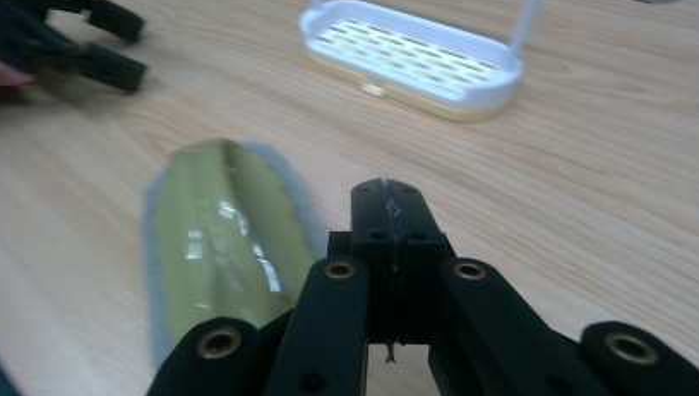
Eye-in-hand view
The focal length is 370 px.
in the picture how much farther away the surface at 626,7 is than the shallow grey-rimmed dish at 221,247
Round it. Reply in plain English.

0.18 m more distance.

Is the surface at 573,131 more distant from the camera than 0.41 m?

No

From where this photo was taken, how far away is the surface at 24,208? Round it. Reply in plain English.

Its depth is about 0.21 m.

What's the camera depth reading for the surface at 329,95? Round it. Reply in plain English.

0.27 m, roughly.

What's the camera depth reading for the surface at 609,194? Round it. Reply in plain English.

The camera is 0.21 m from the surface at 609,194.

which is nearer, the surface at 261,242 or the surface at 547,72
Reply in plain English.

Closer: the surface at 261,242

